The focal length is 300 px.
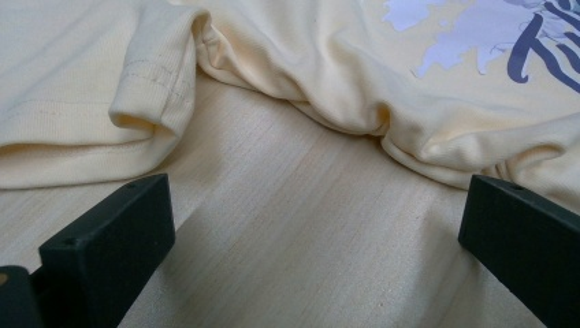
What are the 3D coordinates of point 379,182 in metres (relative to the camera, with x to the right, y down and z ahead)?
(0.032, 0.006, 0.105)

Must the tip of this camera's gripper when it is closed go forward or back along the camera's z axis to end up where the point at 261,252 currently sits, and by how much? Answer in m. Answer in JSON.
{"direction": "back", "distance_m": 0.019}

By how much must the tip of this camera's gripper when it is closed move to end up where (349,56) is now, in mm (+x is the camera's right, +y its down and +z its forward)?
(14, -50, 2)

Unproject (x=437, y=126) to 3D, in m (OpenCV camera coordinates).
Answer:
(0.048, -0.012, 0.098)

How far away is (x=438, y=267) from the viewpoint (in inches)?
3.63

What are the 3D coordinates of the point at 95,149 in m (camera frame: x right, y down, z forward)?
(-0.072, -0.005, 0.108)

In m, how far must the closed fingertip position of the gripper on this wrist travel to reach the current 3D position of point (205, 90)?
0.06

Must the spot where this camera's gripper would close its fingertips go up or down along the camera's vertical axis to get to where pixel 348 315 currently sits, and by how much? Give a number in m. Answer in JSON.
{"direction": "down", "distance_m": 0.037}

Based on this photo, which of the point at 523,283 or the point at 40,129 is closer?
the point at 523,283

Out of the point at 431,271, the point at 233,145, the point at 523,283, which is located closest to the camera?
the point at 523,283

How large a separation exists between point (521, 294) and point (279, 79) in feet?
0.31

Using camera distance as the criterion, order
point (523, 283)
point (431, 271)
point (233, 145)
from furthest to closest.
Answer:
point (233, 145) > point (431, 271) > point (523, 283)

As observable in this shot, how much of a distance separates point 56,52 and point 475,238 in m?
0.17

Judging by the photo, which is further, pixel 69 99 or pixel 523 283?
pixel 69 99

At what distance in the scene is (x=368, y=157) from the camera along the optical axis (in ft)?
0.36

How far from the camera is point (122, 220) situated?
63mm

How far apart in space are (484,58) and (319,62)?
2.99 inches

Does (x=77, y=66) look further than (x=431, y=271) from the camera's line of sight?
Yes

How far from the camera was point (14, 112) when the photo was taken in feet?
0.35

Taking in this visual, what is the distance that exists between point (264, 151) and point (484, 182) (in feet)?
0.23

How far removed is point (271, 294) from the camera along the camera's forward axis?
0.293ft

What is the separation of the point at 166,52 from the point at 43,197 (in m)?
0.07

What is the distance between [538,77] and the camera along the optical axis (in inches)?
4.87

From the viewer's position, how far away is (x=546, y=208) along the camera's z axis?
6.2 centimetres

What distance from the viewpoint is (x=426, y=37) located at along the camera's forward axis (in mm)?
135

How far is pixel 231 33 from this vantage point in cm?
12.1

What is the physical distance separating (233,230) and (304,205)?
25 millimetres
